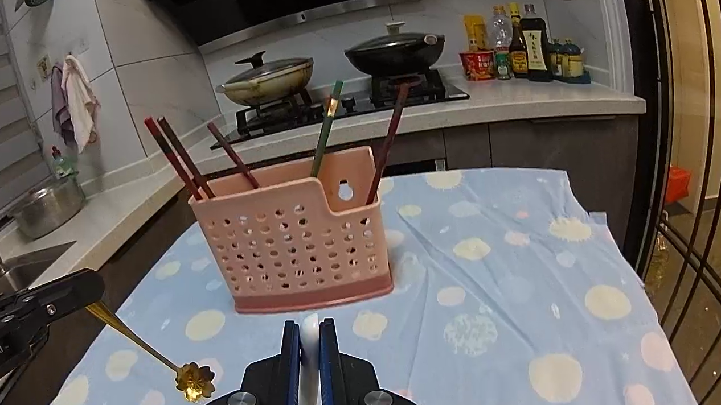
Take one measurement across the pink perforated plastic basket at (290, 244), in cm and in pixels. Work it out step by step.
Physical span ≈ 17.5 cm
Edge pixels: (214, 254), (381, 218)
Span in pixels = √((381 − 214)² + (254 − 218)²) = 171 px
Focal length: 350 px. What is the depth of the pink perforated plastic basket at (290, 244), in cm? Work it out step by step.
Distance = focal length × physical span ÷ span in pixels = 350 × 17.5 ÷ 171 = 35.8 cm
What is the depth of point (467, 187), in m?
0.510
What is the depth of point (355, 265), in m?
0.355
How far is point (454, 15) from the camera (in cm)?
104.6
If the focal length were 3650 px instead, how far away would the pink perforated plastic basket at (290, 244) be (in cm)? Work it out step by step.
Distance = focal length × physical span ÷ span in pixels = 3650 × 17.5 ÷ 171 = 373.5 cm
